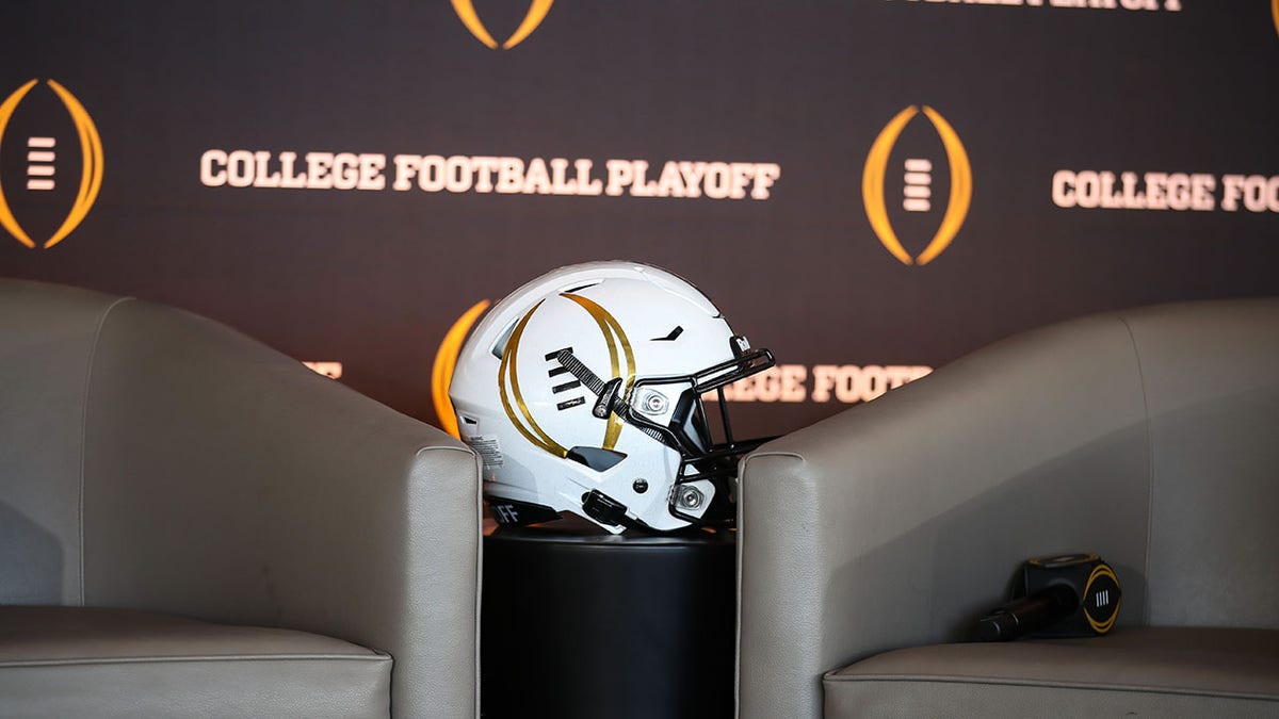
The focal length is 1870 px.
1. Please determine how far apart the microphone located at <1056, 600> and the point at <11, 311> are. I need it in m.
~1.22m
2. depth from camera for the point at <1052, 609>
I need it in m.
Roughly 1.94m.
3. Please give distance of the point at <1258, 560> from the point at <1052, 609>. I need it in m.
Around 0.30m, point to point.
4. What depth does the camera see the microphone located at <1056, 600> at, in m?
1.95m.
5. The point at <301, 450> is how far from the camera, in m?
Maybe 1.95m.
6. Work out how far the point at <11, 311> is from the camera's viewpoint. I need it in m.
I'd estimate 2.17m.
